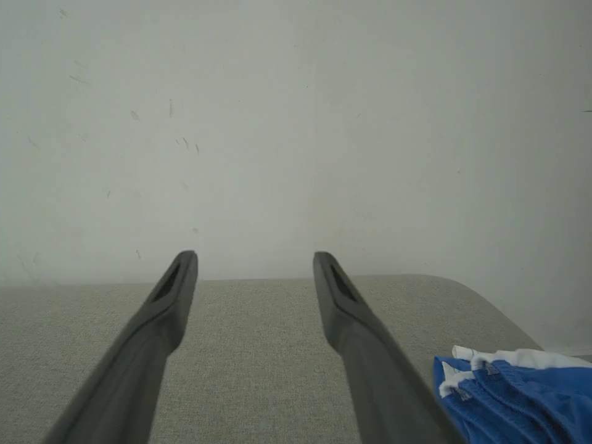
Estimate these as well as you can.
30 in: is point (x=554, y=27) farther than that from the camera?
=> no
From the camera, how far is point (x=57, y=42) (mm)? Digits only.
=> 411
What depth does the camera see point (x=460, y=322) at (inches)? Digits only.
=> 15.1
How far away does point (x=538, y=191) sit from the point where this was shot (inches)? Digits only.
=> 21.9
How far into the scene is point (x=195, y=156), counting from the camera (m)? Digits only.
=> 0.495
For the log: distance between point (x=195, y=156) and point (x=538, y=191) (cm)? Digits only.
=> 58.4
